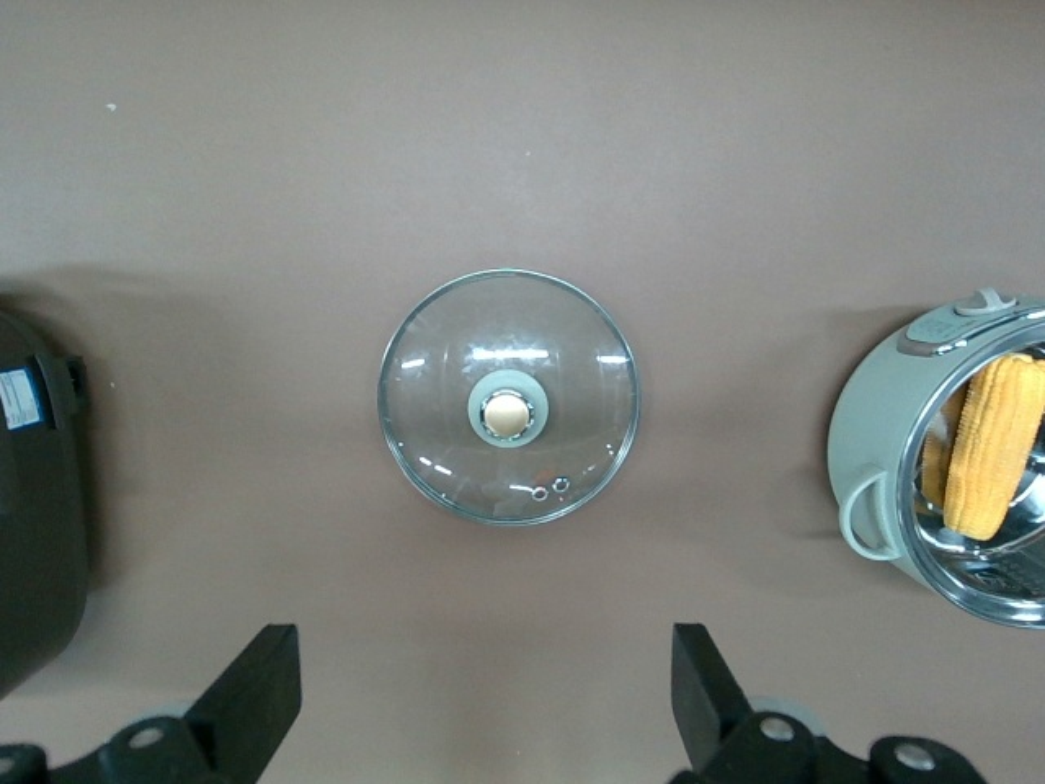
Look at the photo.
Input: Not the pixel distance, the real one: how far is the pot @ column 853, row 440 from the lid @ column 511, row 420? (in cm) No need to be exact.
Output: It's about 29 centimetres.
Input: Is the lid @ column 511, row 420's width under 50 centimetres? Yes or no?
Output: Yes
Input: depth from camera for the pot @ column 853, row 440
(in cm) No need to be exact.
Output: Its depth is about 53 centimetres.
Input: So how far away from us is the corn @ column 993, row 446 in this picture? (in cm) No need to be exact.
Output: That's 50 centimetres.
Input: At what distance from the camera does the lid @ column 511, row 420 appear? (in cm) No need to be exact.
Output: It's about 53 centimetres away.
